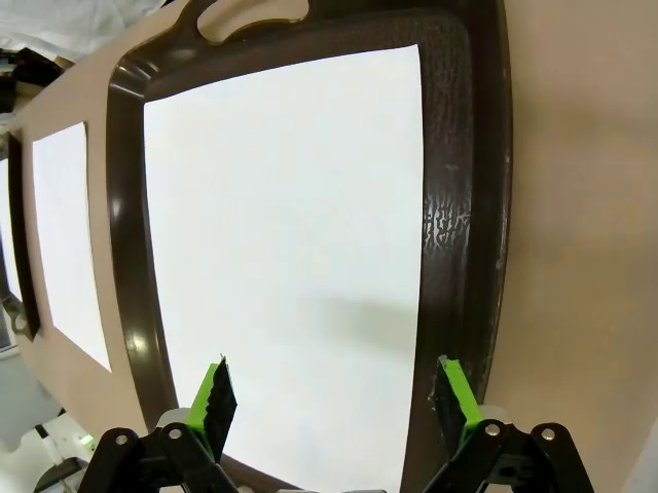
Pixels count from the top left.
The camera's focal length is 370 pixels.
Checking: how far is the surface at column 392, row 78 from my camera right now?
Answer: It's about 6.5 inches away.
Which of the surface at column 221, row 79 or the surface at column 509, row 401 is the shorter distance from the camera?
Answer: The surface at column 509, row 401.
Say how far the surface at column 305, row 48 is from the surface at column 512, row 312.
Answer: roughly 6.9 inches
